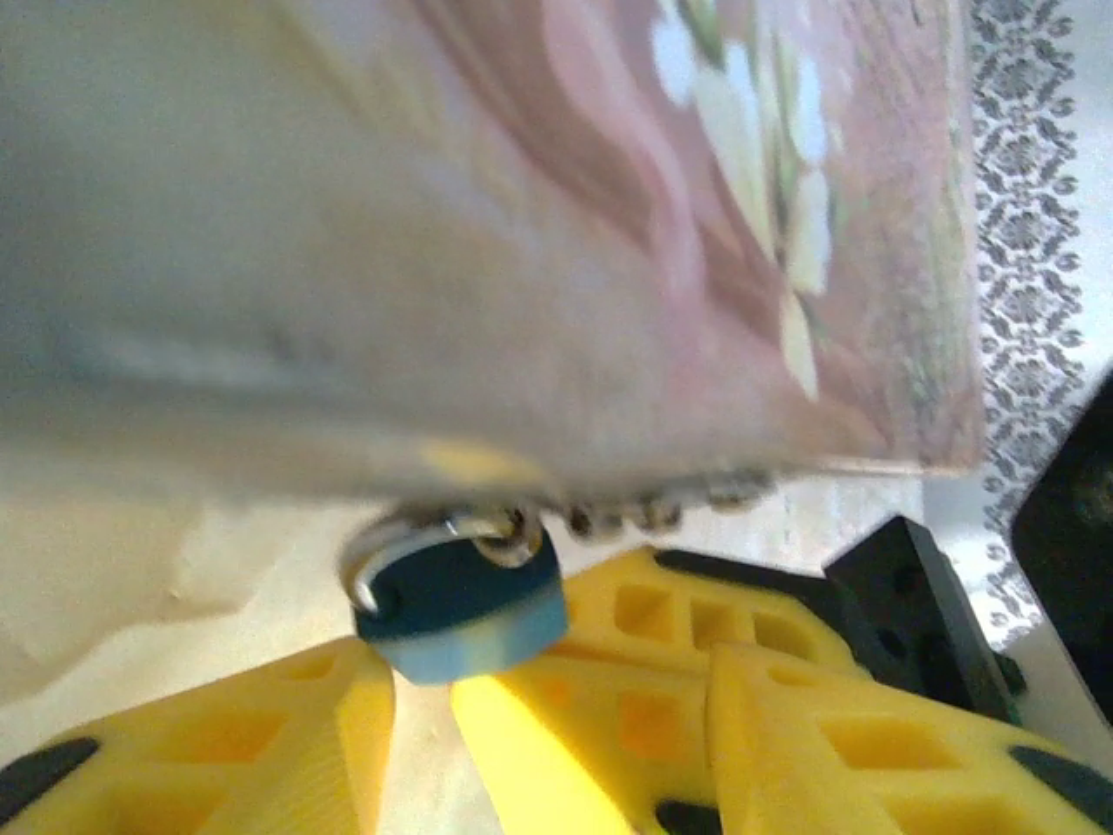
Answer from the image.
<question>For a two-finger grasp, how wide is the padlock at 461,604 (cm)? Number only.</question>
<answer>2.7</answer>
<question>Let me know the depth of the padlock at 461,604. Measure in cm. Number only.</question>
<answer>8.5</answer>
